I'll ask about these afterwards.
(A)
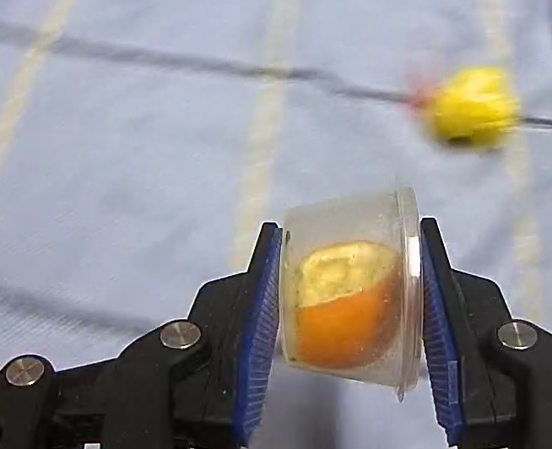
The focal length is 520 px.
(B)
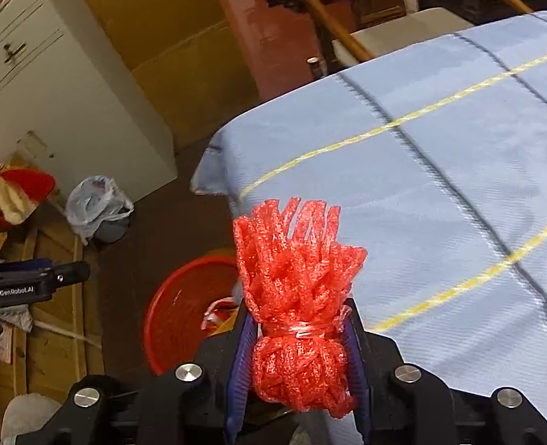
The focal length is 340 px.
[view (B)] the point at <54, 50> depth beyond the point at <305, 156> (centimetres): 61.4
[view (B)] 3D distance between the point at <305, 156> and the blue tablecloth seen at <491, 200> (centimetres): 15.5
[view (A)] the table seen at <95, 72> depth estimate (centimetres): 30.0
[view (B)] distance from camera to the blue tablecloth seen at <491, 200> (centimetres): 21.8
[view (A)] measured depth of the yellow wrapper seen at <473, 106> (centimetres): 27.4
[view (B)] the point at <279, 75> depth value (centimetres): 208.9
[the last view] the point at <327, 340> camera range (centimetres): 10.2
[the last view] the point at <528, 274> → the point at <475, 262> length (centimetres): 4.1
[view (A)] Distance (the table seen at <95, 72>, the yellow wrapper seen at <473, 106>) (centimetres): 22.9
